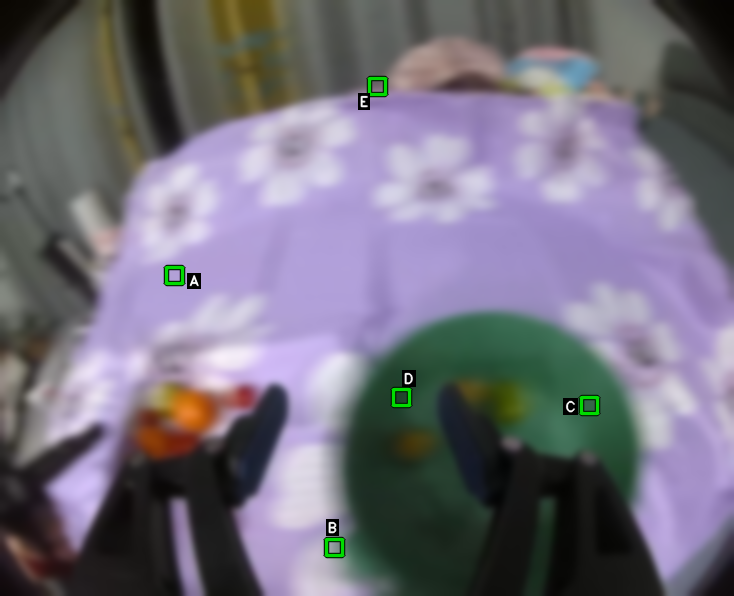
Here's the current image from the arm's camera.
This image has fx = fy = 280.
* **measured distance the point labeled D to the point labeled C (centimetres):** 16
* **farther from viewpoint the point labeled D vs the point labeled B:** point labeled D
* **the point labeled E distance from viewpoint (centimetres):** 73
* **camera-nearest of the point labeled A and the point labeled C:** point labeled C
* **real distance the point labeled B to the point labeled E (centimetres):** 112
